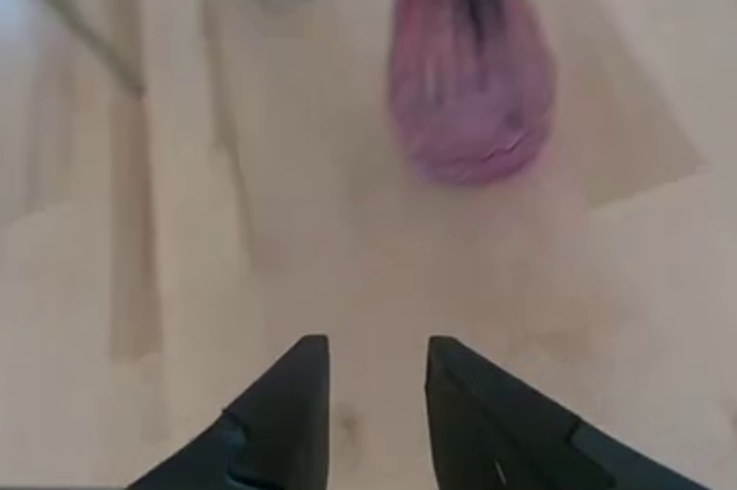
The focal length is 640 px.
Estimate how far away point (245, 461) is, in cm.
6.3
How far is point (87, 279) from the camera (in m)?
0.30
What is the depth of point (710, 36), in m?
0.27
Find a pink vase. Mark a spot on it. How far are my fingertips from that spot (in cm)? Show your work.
Where the fingertips would meet: at (383, 356), depth ≈ 10.9 cm
Pink vase: at (471, 59), depth ≈ 22.9 cm
Forward = object depth − fingertip depth = 22.9 − 10.9 = 12.0 cm
Right of the fingertips ≈ 4.4 cm
Down from the fingertips ≈ -8.7 cm
Distance = √(forward² + right² + down²) = √(12.0² + 4.4² + (-8.7)²) = 15.5 cm
